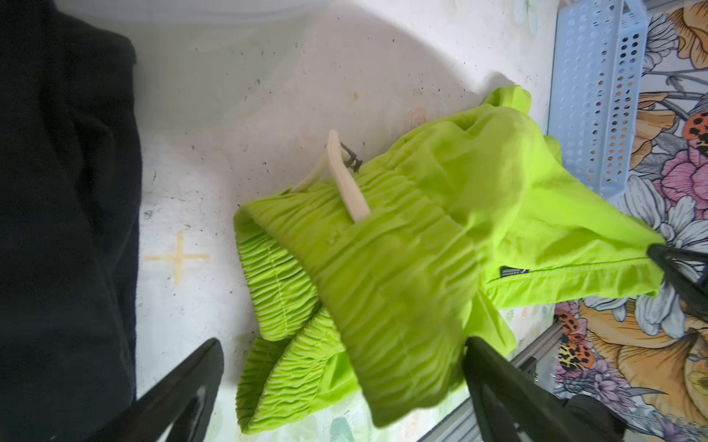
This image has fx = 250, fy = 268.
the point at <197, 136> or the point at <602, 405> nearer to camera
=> the point at <197, 136>
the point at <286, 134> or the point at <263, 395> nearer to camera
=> the point at <263, 395>
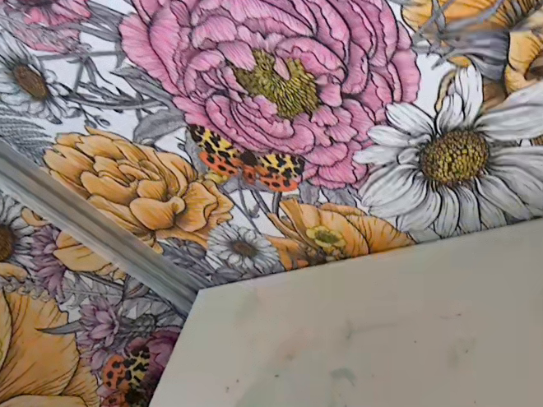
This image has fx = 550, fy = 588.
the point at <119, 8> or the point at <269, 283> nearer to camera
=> the point at <119, 8>
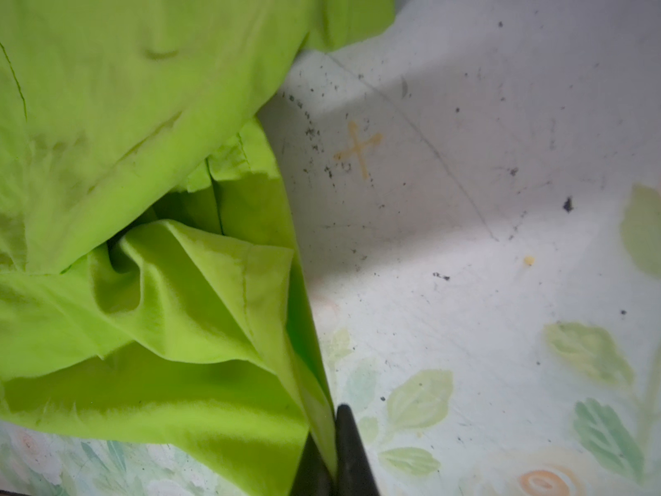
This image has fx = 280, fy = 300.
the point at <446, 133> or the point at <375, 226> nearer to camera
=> the point at <446, 133>
